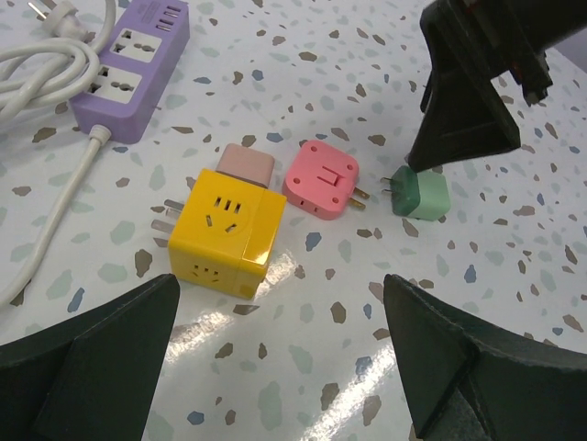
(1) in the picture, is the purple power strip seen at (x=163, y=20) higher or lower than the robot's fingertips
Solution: In the picture, the purple power strip seen at (x=163, y=20) appears higher than the robot's fingertips.
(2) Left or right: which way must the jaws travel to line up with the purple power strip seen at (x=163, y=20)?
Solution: Pretty sure it's left.
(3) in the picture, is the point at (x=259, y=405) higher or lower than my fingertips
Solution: The point at (x=259, y=405) is lower in the picture.
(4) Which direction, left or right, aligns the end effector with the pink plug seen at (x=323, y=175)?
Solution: Pretty sure it's right.
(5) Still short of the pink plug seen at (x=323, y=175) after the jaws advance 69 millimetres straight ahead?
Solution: yes
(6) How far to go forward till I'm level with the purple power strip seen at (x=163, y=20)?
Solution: 0.273 metres along the approach axis.
